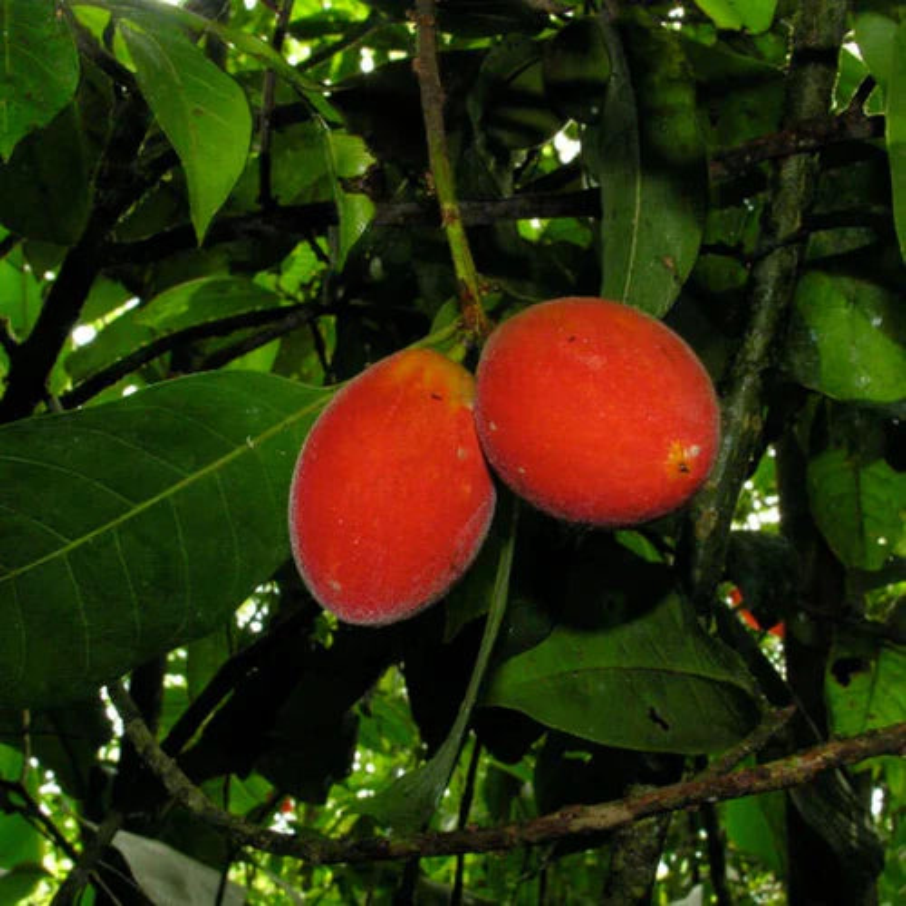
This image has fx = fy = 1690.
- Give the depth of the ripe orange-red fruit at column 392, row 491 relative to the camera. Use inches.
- around 13.9 inches
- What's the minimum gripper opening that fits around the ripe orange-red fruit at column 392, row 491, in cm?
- around 4.2 centimetres
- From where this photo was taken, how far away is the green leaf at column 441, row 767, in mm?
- around 374 millimetres
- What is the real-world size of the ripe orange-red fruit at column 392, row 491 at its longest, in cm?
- around 6.0 centimetres
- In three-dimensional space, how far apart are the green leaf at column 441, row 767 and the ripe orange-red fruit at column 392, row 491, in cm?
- around 6.6 centimetres
